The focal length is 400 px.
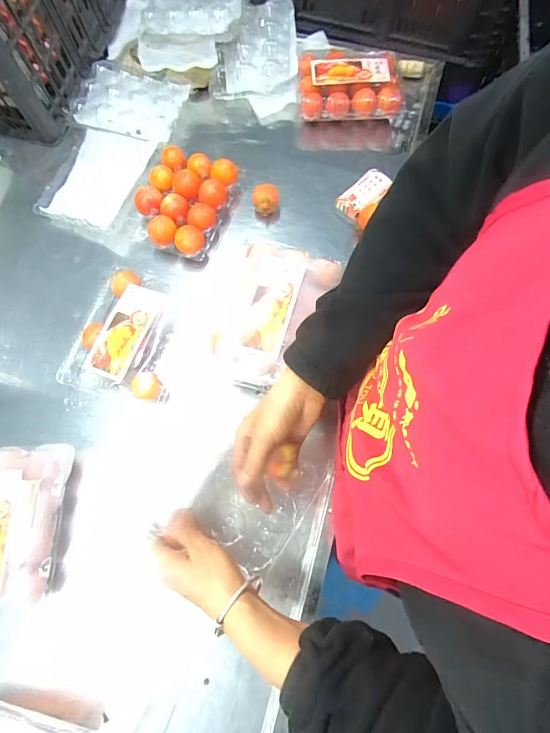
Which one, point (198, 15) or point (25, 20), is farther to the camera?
point (198, 15)

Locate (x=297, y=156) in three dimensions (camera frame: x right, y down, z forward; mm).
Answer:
(41, -376, 711)

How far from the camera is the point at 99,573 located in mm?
540

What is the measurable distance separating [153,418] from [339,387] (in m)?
0.312

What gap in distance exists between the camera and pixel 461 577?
0.646 feet

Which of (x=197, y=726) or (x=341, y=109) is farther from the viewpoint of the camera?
(x=341, y=109)

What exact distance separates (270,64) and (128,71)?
0.257 metres

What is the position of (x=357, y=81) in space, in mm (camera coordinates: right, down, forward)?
(146, -505, 704)

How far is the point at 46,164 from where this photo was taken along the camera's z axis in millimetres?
737

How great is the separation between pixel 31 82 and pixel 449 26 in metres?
0.749

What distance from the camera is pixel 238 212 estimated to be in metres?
0.680

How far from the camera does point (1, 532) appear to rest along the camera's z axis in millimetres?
466

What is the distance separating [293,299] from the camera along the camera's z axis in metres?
0.497

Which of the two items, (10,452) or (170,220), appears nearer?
(10,452)

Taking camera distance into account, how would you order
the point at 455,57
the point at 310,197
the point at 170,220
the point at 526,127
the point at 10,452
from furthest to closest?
1. the point at 455,57
2. the point at 310,197
3. the point at 170,220
4. the point at 10,452
5. the point at 526,127

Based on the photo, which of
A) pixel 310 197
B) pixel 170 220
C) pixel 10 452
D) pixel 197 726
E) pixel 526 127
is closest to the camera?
pixel 526 127

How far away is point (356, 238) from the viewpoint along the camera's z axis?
654mm

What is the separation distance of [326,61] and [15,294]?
67.0cm

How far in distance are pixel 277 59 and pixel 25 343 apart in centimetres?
65.6

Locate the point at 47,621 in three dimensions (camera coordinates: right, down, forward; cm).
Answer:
(-29.4, 33.0, 51.4)

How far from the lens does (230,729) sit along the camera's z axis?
1.484 feet

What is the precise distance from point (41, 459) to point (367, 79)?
0.809 m

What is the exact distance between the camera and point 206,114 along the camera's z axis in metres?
0.779
